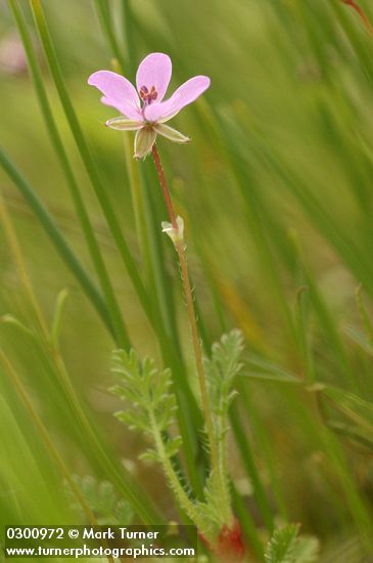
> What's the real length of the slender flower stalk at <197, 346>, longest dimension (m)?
0.039
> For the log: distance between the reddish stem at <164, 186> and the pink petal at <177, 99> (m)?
0.008
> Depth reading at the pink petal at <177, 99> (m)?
0.108
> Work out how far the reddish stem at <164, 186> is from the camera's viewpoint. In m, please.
0.109
